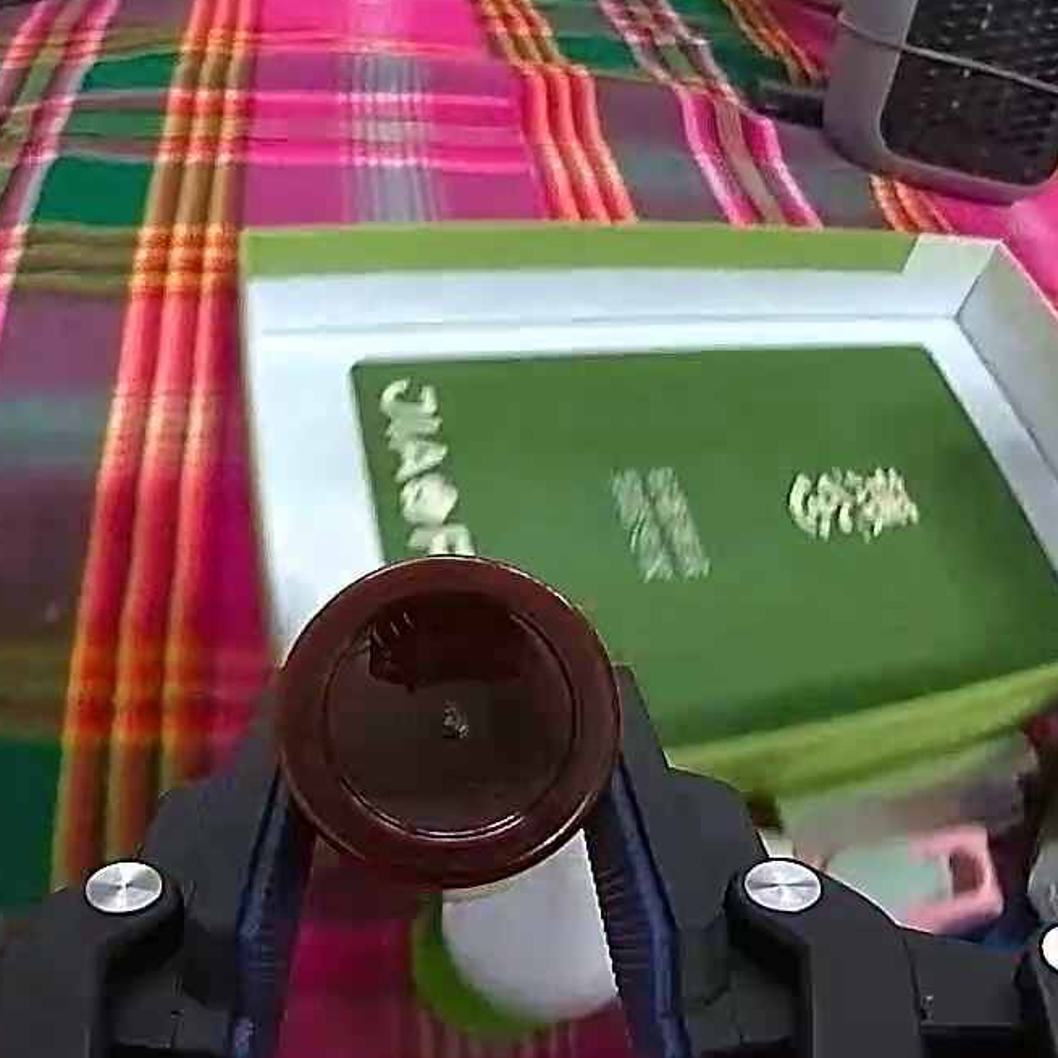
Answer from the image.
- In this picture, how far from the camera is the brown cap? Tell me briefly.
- Close to 9.2 cm.
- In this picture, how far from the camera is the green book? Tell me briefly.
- Close to 24.0 cm.
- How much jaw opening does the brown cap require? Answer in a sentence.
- That'd be about 3.1 cm.
